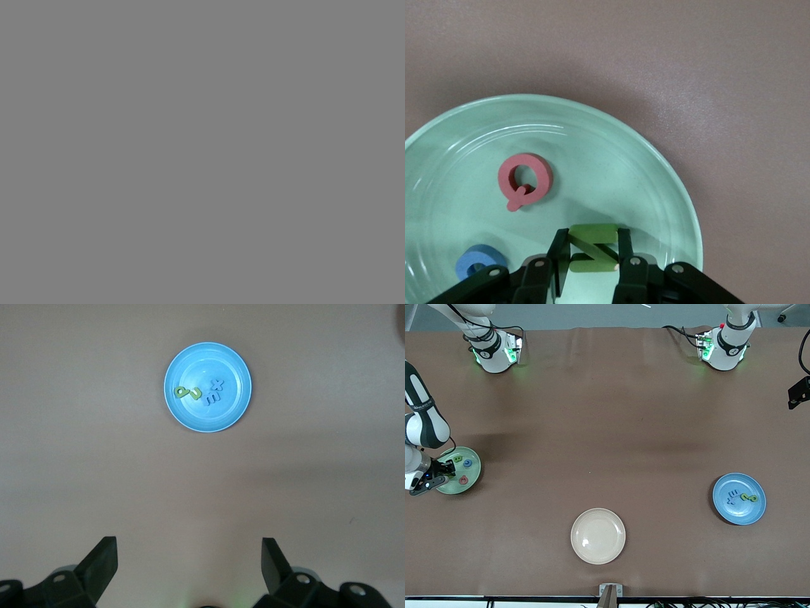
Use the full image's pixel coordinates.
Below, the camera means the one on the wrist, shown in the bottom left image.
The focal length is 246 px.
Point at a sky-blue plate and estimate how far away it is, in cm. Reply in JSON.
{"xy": [238, 370], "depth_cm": 55.7}
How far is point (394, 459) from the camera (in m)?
0.590
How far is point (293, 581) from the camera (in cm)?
10.3
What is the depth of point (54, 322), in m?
0.571
